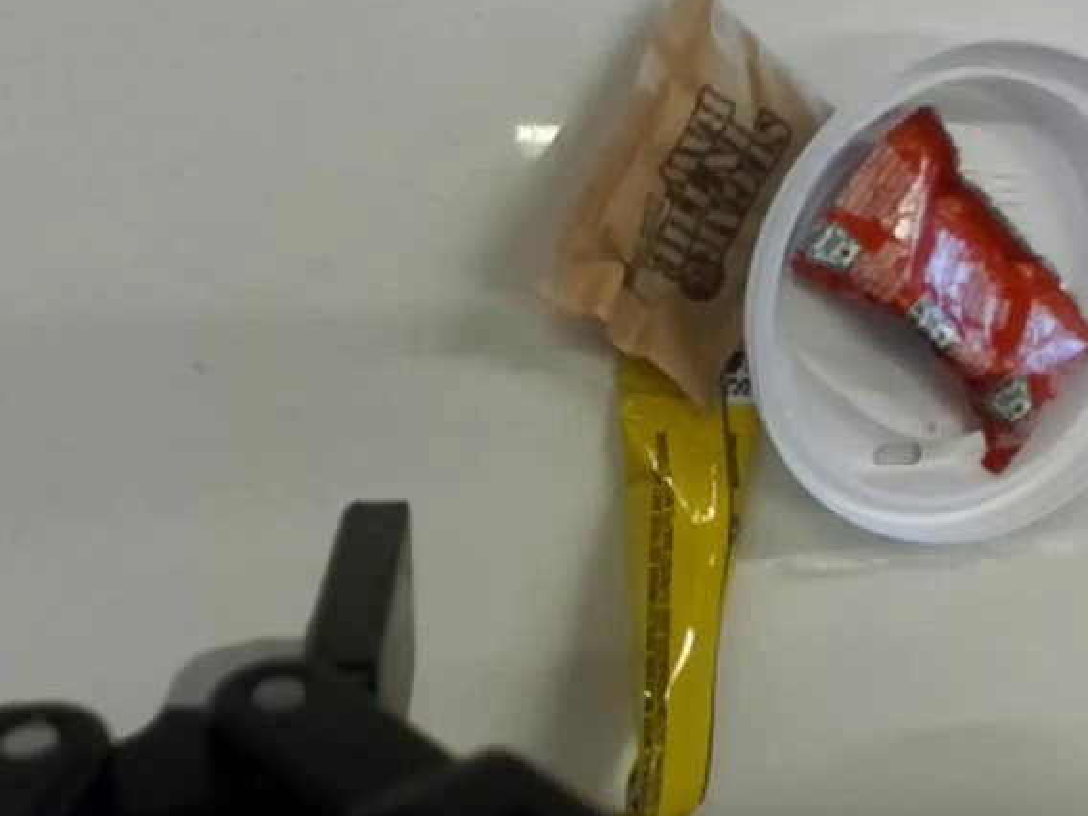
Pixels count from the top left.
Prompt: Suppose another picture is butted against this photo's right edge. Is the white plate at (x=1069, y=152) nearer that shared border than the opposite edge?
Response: Yes.

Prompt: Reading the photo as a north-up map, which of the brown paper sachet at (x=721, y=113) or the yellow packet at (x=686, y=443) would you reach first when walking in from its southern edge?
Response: The yellow packet.

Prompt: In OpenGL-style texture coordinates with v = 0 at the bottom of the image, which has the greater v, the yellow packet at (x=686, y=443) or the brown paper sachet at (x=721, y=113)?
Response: The brown paper sachet.

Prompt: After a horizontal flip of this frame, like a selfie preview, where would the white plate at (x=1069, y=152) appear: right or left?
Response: Left.

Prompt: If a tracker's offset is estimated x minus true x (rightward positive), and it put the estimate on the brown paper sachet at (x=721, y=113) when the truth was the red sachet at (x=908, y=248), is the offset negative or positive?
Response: Negative.

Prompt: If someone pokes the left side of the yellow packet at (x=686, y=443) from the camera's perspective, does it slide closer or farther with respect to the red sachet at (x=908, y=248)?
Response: Closer.

